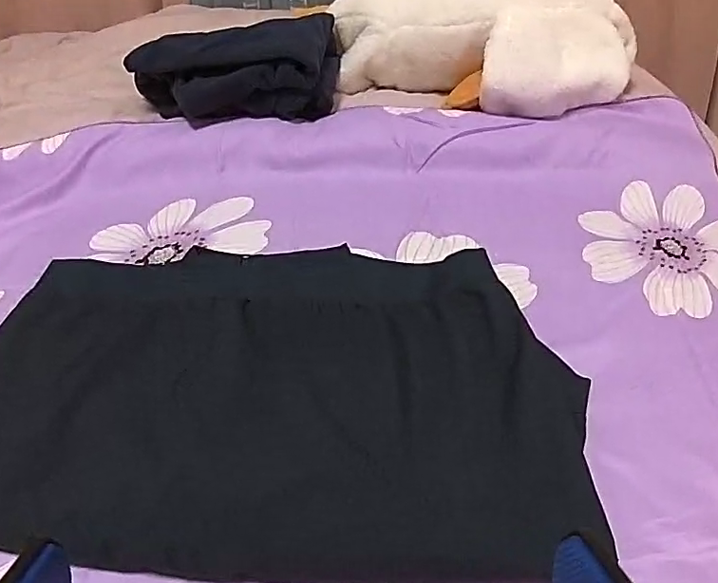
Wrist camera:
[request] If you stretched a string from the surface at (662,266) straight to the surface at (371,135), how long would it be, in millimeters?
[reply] 409mm
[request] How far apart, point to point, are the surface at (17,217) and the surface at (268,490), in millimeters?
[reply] 613mm
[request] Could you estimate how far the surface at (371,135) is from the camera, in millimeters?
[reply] 776mm
